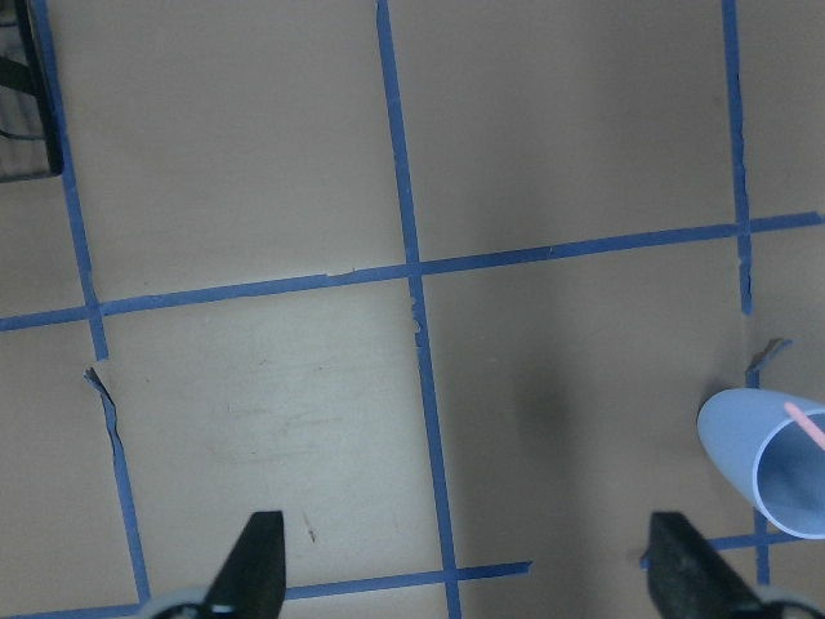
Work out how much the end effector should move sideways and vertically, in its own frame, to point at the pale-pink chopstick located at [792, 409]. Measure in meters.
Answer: To center the pale-pink chopstick located at [792, 409] on the tool axis, the gripper moves 0.209 meters right and 0.022 meters down.
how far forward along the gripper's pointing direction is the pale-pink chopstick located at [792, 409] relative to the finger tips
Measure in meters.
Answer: The approach depth from the fingertips to the pale-pink chopstick located at [792, 409] is about 0.193 meters.
